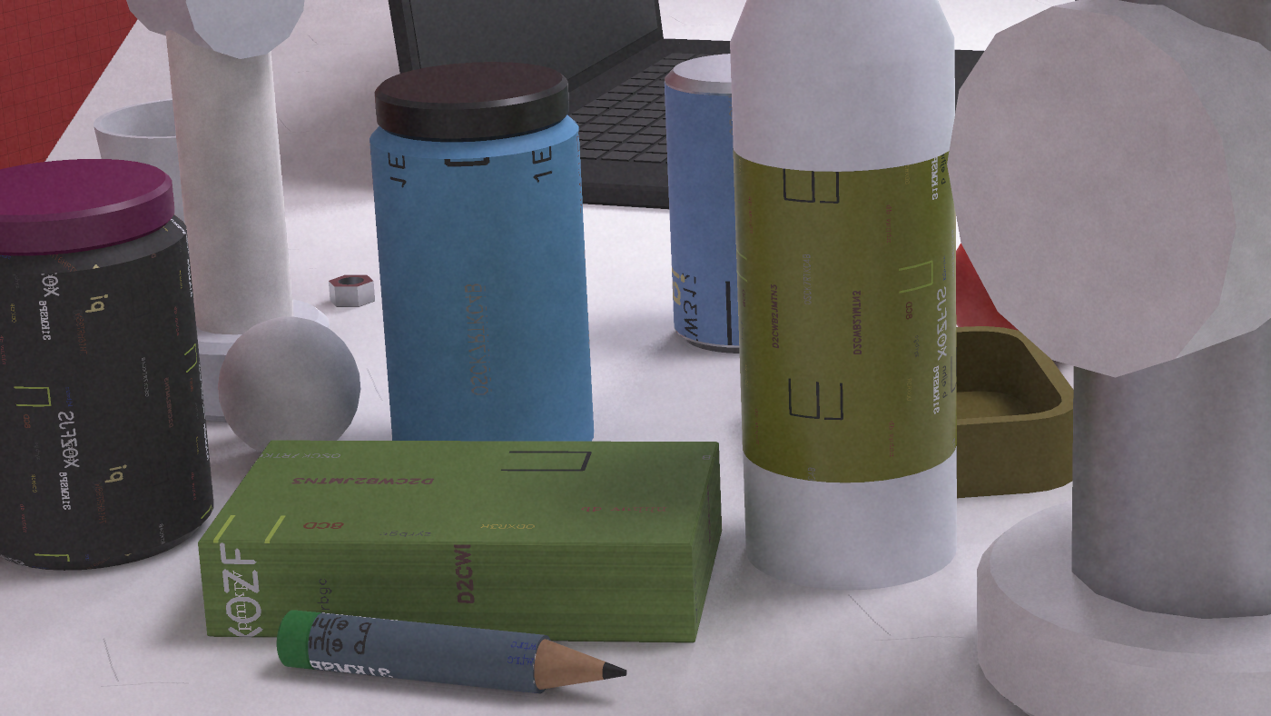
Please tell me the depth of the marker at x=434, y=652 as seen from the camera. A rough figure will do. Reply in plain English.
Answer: About 86cm from the camera.
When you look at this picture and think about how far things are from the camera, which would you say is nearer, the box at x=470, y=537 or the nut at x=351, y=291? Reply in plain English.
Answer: The box is nearer.
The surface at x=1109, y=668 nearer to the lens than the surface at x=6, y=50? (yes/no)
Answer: yes
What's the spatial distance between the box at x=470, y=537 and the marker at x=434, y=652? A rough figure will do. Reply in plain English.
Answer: Somewhere around 5cm.
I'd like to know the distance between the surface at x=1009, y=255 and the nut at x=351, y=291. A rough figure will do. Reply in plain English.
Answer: Approximately 53cm.
